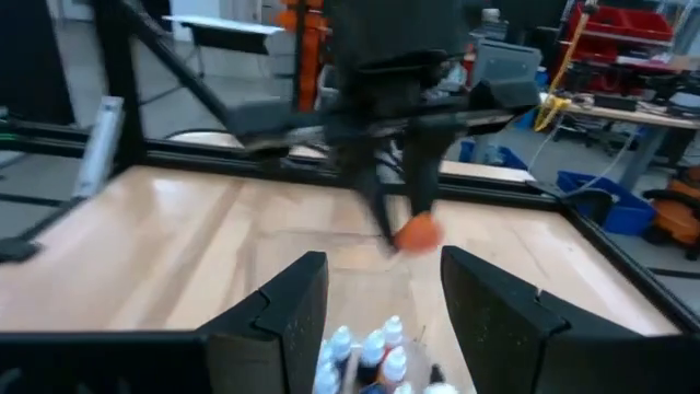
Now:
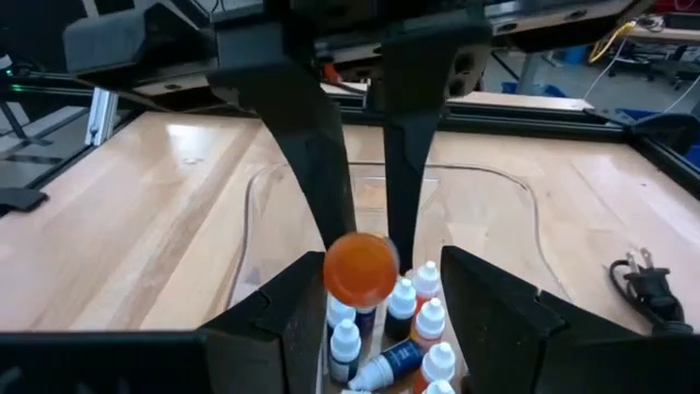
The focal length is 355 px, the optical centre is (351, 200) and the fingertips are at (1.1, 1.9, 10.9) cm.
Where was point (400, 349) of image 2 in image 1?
[370, 391]
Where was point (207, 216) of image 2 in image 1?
[197, 269]
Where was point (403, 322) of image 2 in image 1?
[371, 369]
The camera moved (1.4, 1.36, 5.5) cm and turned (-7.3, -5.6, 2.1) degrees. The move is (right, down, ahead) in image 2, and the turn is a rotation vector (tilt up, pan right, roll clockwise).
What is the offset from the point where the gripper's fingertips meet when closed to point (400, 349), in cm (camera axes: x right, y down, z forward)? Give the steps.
Match in image 1: (370, 391)
Lens distortion: small
Without the rotation = (370, 391) rotated by (7.3, 5.6, -2.1) degrees = (409, 336)
Shift in y = 336 - 349 = -13 px
Pixels from centre = 336 - 200 = 136 px
Depth = (focal length * move down - pixels from centre * move ahead) / shift = (355 * 1.36 - 136 * 5.5) / (-13) = (482.8 - 748) / (-13) = -265.2 / (-13) = 20.4 cm
Right of the camera = (x - centre x) * depth / focal length = (400 - 351) * 20.4 / 355 = 2.8 cm
Down from the camera = (y - centre y) * depth / focal length = (349 - 200) * 20.4 / 355 = 8.6 cm
Offset = (right, down, depth) - fingertips = (2.8, 8.6, 20.4) - (1.1, 1.9, 10.9) = (1.7, 6.7, 9.5) cm
Would closing now pinch that exact spot? no
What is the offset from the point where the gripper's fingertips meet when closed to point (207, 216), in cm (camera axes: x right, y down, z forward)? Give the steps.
Match in image 1: (197, 269)
Lens distortion: small
Without the rotation = (197, 269) rotated by (7.3, 5.6, -2.1) degrees = (241, 226)
Shift in x = 241 - 207 = 34 px
Pixels from centre = 241 - 351 = -110 px
Depth = (focal length * move right - pixels from centre * move ahead) / shift = (355 * 1.4 - (-110) * 5.5) / 34 = (497 - (-605)) / 34 = 1102 / 34 = 32.4 cm
Right of the camera = (x - centre x) * depth / focal length = (207 - 351) * 32.4 / 355 = -13.1 cm
Down from the camera = (y - centre y) * depth / focal length = (216 - 200) * 32.4 / 355 = 1.5 cm
Offset = (right, down, depth) - fingertips = (-13.1, 1.5, 32.4) - (1.1, 1.9, 10.9) = (-14.2, -0.4, 21.5) cm
Would closing now pinch that exact spot? no
